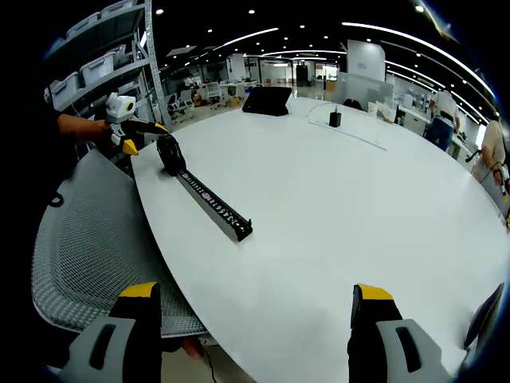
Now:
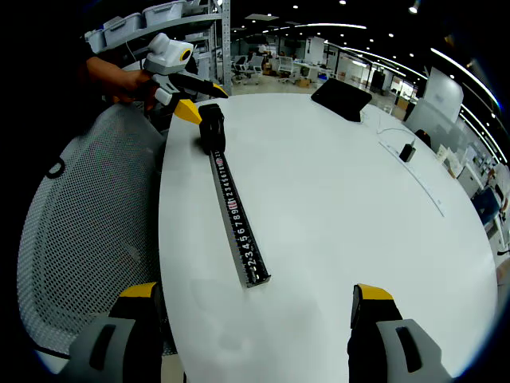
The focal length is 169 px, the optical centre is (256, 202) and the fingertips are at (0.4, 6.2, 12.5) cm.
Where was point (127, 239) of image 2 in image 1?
[129, 248]
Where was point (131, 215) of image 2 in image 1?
[125, 230]
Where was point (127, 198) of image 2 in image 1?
[118, 219]
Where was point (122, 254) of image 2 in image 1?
[128, 259]
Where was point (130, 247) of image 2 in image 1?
[133, 253]
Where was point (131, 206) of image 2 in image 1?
[124, 224]
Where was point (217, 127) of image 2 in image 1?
[176, 150]
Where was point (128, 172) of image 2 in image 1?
[114, 200]
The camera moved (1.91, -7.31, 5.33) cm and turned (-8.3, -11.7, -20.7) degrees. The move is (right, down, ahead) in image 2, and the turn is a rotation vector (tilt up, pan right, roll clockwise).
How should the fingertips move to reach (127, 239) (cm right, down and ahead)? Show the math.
In image 1: (129, 248)
Lens distortion: too large to triangulate
Depth by eye ≈ 16.7 cm
Right of the camera ≈ -16.6 cm
Down from the camera ≈ 4.8 cm
From the fingertips = (right, down, depth) − fingertips = (-16.6, 4.8, 16.7) − (0.4, 6.2, 12.5) = (-17.0, -1.4, 4.2) cm
Between the fingers? no
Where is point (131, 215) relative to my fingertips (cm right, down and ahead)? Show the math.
In image 1: (125, 230)
Lens distortion: too large to triangulate
Depth by eye ≈ 19.4 cm
Right of the camera ≈ -18.2 cm
Down from the camera ≈ 1.9 cm
From the fingertips = (right, down, depth) − fingertips = (-18.2, 1.9, 19.4) − (0.4, 6.2, 12.5) = (-18.6, -4.3, 6.9) cm
Between the fingers? no
